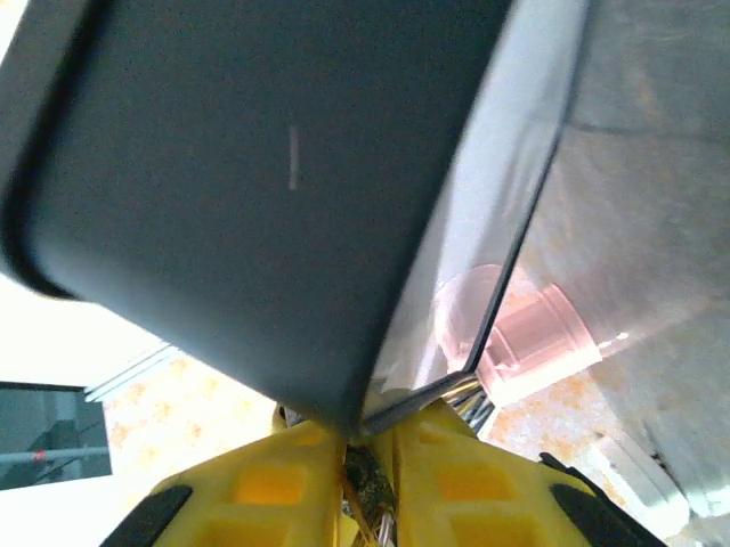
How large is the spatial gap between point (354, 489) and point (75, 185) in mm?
69

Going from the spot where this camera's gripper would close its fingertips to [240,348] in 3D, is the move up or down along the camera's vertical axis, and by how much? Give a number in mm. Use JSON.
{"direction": "up", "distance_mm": 25}

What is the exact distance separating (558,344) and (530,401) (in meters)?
0.276

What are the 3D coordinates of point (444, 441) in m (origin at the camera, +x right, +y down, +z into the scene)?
(0.013, 0.030, 0.078)

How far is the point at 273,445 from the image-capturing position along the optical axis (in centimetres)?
7.7

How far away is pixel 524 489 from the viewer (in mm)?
63

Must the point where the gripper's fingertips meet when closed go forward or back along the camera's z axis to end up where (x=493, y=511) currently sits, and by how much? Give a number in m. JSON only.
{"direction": "back", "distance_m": 0.035}

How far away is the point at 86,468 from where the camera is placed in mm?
1957

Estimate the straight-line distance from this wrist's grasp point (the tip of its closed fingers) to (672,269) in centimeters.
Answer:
15.5

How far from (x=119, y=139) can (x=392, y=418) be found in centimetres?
6.1

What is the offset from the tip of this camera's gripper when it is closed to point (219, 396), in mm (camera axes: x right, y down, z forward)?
(-303, 220, 803)

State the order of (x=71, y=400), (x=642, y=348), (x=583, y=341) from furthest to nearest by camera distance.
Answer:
1. (x=71, y=400)
2. (x=583, y=341)
3. (x=642, y=348)

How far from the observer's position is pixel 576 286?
37.2cm

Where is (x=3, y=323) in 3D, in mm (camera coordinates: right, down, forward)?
(-605, 88, 731)

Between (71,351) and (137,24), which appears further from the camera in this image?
(71,351)

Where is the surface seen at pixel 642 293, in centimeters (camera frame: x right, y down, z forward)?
(14.2, 1.2, 22.9)

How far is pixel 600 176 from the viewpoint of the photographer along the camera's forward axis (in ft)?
0.656

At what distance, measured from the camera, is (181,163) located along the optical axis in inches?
2.39

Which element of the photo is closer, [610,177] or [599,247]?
[610,177]

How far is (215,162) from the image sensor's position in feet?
0.196

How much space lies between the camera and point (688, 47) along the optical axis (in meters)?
0.107

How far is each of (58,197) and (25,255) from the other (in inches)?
0.40

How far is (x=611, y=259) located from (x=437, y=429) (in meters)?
0.208

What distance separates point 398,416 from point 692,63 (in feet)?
0.361

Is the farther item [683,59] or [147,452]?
[147,452]

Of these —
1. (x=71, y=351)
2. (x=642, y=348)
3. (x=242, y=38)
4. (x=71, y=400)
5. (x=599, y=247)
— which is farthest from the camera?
(x=71, y=400)

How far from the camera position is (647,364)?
0.293 m
